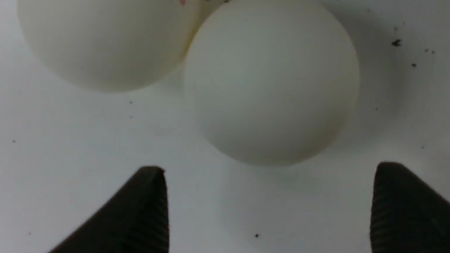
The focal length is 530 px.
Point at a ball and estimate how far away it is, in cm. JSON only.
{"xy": [271, 70], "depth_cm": 10.4}
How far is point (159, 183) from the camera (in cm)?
10.8
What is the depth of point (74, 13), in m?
0.106
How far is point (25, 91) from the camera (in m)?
0.147
